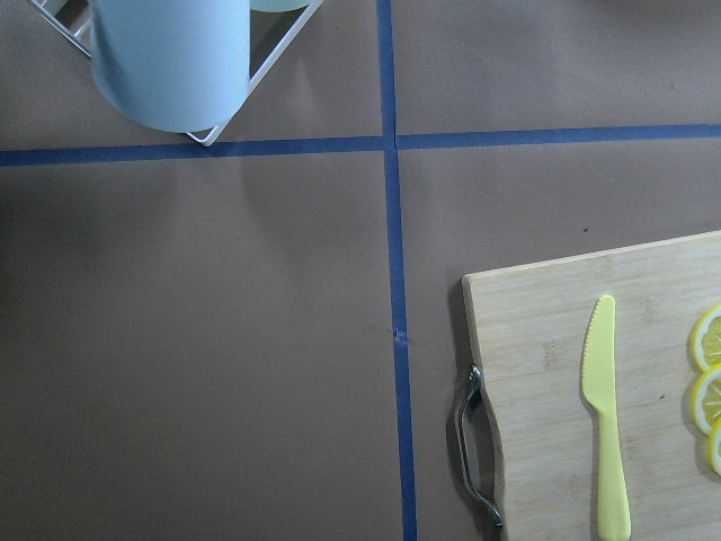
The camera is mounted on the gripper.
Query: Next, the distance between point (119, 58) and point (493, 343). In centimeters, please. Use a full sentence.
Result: The estimated distance from point (493, 343) to point (119, 58) is 27.5 centimeters.
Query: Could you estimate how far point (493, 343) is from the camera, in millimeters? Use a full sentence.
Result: Seen from the camera, point (493, 343) lies at a depth of 359 millimeters.
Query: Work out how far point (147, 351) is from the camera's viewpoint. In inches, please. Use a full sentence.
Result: Relative to the camera, point (147, 351) sits at a depth of 13.9 inches.
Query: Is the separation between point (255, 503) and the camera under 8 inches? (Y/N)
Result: N
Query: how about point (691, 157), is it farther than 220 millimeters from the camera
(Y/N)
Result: Y
